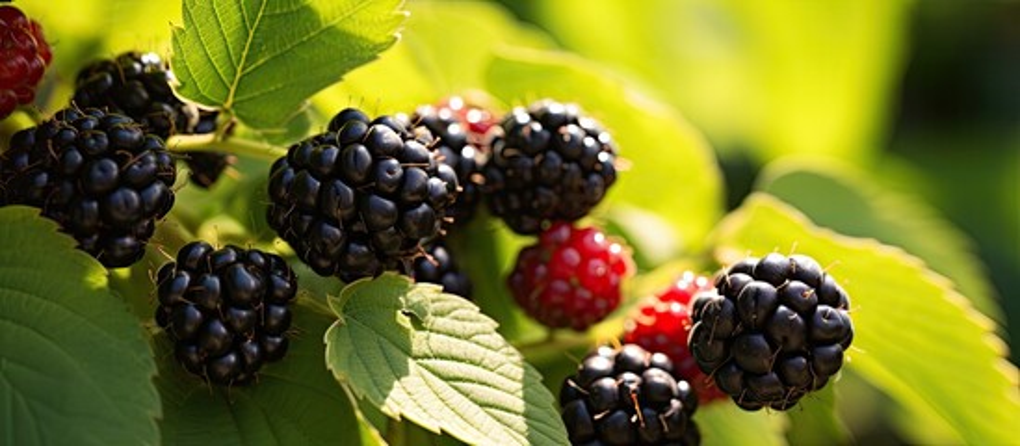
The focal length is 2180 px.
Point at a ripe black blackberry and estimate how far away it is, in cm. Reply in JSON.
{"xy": [359, 196], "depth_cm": 27.9}
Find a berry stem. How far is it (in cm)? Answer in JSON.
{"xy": [225, 145], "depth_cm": 29.1}
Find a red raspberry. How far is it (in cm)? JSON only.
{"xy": [673, 331], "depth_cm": 30.4}
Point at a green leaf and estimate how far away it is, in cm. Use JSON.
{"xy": [881, 220], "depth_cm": 42.3}
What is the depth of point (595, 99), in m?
0.367
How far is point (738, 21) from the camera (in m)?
0.570
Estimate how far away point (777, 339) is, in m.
0.280
